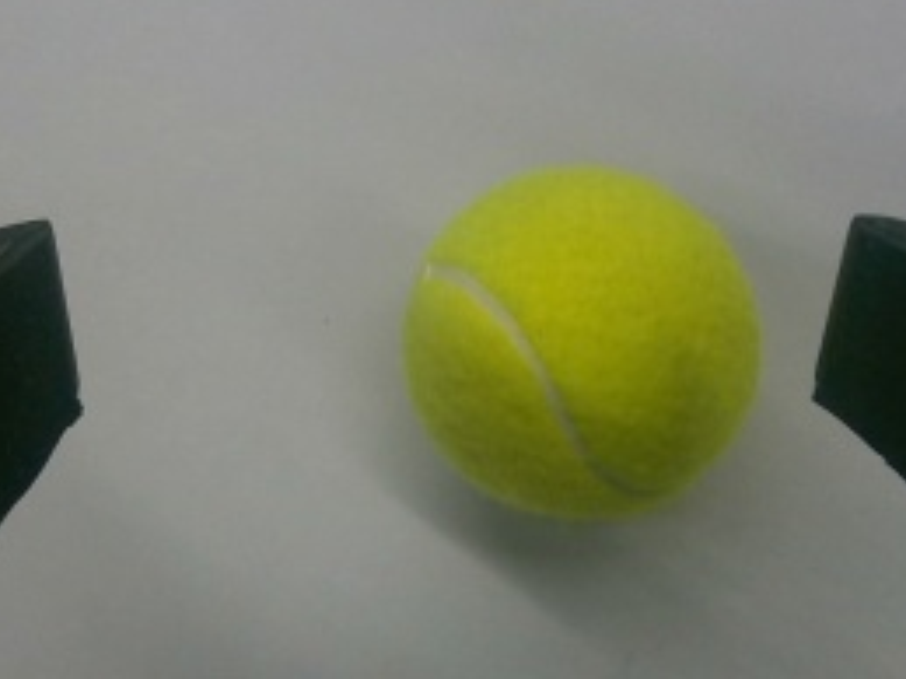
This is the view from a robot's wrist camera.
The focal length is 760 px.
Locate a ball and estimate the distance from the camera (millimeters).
x=585, y=344, 118 mm

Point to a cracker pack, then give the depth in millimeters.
No cracker pack in view, so I can't say.

